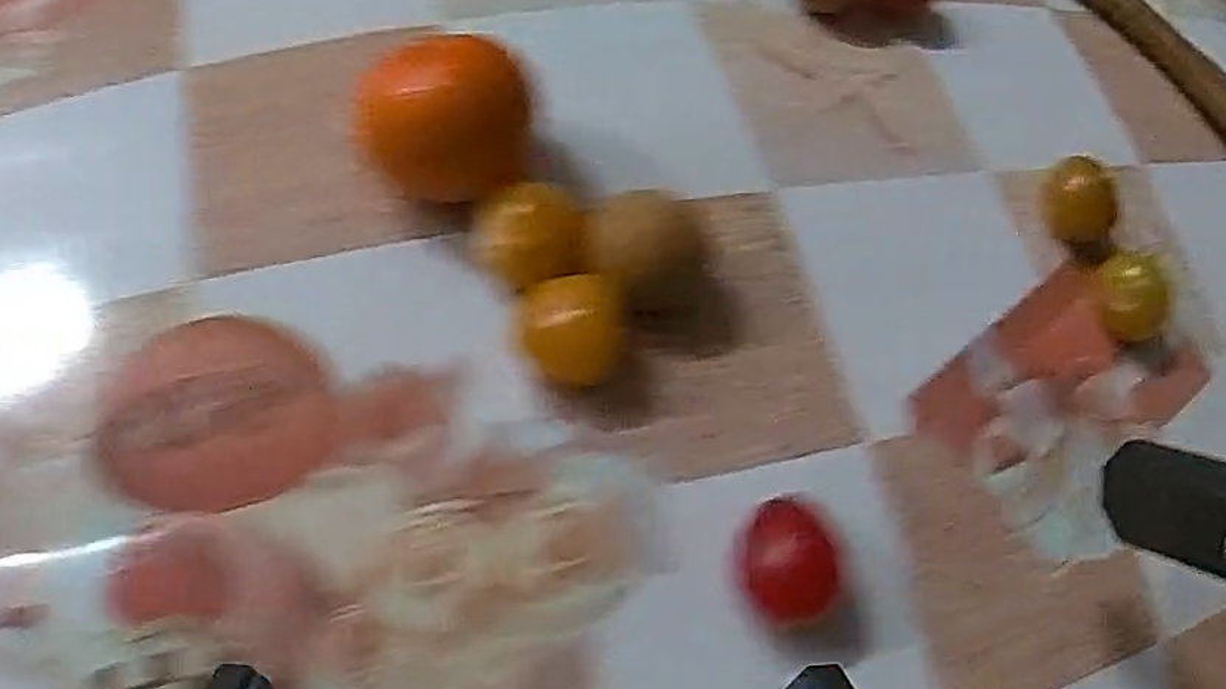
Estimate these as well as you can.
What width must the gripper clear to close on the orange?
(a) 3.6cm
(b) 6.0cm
(a) 3.6cm
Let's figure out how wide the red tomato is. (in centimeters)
1.8cm
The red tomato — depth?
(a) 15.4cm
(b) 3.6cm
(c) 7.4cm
(a) 15.4cm
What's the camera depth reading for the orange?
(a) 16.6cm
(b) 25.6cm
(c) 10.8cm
(a) 16.6cm
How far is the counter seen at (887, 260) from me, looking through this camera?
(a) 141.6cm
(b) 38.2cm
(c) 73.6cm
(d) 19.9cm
(d) 19.9cm
